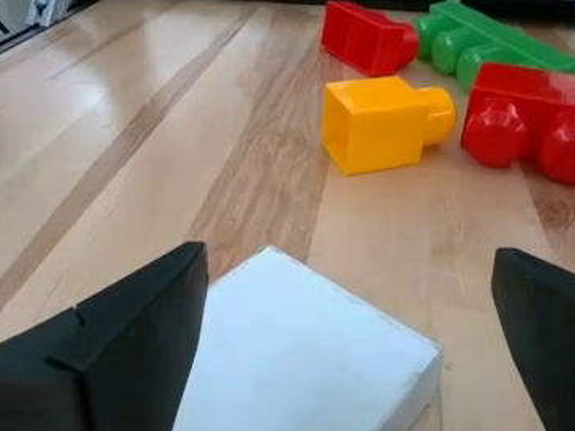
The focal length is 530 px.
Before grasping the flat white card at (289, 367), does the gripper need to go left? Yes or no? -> yes
